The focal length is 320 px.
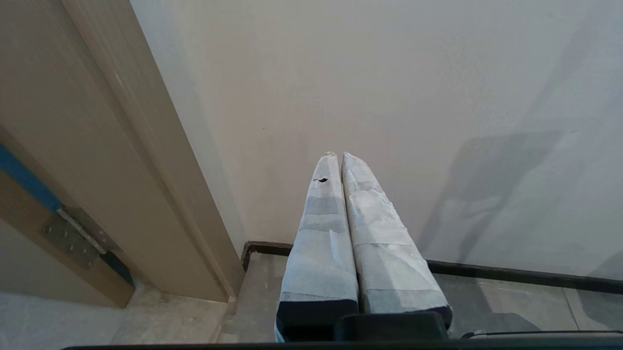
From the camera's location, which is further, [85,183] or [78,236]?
[78,236]

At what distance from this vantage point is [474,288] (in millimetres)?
811

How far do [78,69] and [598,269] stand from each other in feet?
3.488

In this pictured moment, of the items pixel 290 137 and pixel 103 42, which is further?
pixel 290 137

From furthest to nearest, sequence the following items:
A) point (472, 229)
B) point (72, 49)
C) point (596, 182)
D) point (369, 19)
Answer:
point (472, 229) → point (596, 182) → point (369, 19) → point (72, 49)

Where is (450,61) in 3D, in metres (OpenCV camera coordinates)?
(0.189, -0.164, 0.431)

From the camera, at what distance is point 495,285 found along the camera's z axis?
814mm

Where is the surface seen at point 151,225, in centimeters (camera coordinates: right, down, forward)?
(-28.6, 8.0, 56.2)

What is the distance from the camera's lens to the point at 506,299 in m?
0.788

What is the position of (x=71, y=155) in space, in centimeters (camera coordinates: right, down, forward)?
(-34.6, -3.6, 45.3)

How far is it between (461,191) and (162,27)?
22.67 inches

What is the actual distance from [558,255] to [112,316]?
1.090 metres

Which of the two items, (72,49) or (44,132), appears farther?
(44,132)

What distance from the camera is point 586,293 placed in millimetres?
792

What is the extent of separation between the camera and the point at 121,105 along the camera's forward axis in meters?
0.378

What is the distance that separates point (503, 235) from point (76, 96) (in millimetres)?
805

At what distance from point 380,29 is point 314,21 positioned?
0.089 metres

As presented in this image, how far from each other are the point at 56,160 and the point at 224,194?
299 millimetres

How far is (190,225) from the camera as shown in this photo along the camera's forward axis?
56.0cm

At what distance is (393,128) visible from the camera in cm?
52.9

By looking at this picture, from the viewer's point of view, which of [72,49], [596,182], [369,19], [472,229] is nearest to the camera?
[72,49]

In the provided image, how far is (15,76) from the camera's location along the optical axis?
1.180ft

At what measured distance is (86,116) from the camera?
387mm
